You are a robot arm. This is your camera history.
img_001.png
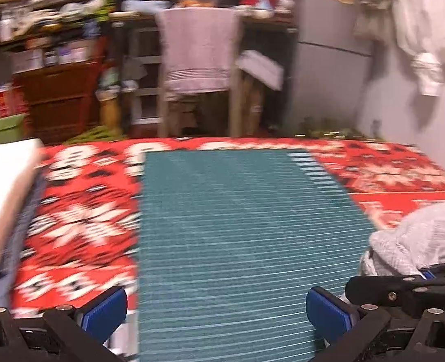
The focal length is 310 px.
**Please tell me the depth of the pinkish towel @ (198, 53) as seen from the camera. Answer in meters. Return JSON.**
{"value_m": 1.192}

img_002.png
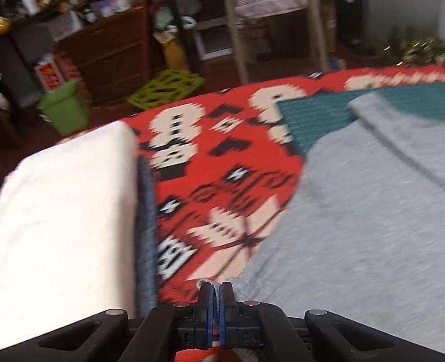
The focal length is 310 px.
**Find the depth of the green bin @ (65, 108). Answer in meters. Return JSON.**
{"value_m": 1.474}

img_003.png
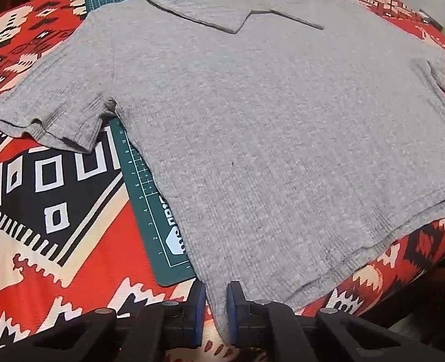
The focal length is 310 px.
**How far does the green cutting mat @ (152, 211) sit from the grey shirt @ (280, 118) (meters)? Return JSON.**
{"value_m": 0.128}

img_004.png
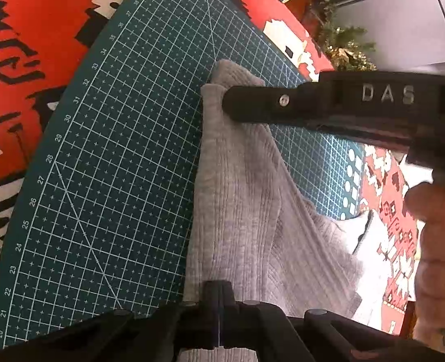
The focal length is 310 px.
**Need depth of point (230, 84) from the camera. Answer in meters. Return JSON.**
{"value_m": 0.177}

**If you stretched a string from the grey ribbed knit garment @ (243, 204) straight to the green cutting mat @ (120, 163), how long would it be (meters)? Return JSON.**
{"value_m": 0.070}

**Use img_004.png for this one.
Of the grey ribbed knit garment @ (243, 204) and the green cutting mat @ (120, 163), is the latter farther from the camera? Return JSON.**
{"value": false}

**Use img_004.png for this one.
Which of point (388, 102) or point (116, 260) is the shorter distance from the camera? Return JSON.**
{"value": "point (388, 102)"}

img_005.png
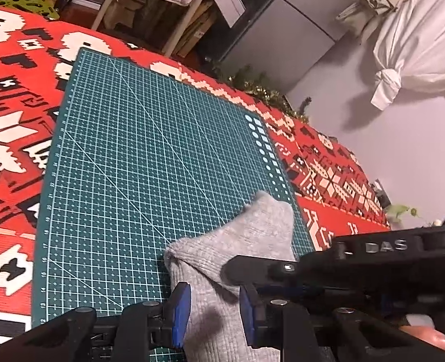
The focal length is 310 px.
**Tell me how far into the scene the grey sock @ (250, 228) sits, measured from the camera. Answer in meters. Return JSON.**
{"value_m": 0.237}

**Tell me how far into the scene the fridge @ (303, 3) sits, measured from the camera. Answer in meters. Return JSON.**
{"value_m": 1.432}

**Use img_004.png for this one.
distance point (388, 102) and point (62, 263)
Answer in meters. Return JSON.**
{"value_m": 0.146}

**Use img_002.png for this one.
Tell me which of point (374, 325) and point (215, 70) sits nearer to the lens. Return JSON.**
{"value": "point (374, 325)"}

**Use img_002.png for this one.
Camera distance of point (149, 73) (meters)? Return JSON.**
{"value_m": 1.563}

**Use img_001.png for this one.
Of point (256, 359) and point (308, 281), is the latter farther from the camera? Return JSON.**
{"value": true}

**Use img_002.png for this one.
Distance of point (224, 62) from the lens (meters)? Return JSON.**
{"value_m": 1.692}

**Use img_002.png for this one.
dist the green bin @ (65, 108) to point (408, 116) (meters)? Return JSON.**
{"value_m": 1.621}

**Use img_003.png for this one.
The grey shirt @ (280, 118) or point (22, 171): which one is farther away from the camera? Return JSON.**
{"value": "grey shirt @ (280, 118)"}

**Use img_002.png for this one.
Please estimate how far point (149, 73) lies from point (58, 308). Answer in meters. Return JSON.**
{"value_m": 1.594}

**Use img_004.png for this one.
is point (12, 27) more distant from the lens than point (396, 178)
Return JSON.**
{"value": false}

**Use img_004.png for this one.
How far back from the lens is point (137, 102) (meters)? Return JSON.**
{"value_m": 0.150}

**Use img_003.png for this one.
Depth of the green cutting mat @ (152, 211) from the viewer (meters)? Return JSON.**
{"value_m": 0.190}

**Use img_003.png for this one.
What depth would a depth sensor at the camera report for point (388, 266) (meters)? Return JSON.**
{"value_m": 0.190}

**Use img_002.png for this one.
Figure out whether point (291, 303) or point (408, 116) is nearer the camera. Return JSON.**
{"value": "point (291, 303)"}

